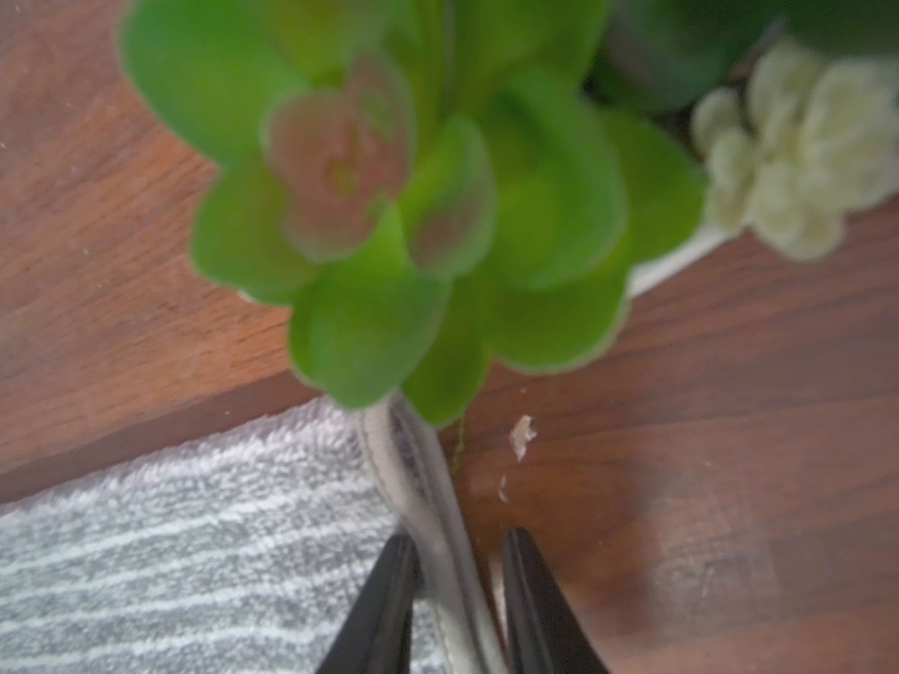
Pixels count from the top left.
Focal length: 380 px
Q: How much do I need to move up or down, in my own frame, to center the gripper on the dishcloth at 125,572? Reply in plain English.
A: Looking through the wrist camera, the vertical separation between the gripper's forward line and the dishcloth at 125,572 is 1.3 inches down.
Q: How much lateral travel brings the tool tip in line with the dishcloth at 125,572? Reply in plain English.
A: Measured sideways from the fingers, the position of the dishcloth at 125,572 is 4.1 inches left.
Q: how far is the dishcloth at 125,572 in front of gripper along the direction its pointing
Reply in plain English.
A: The axial distance from the jaws to the dishcloth at 125,572 is 0.6 inches.
